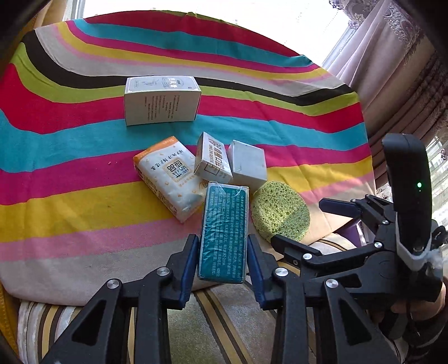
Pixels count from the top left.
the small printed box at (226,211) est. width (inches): 1.2
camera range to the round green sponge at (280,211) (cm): 18.5
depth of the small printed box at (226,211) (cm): 11.7
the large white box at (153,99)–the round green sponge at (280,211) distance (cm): 19.8
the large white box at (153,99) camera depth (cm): 17.1
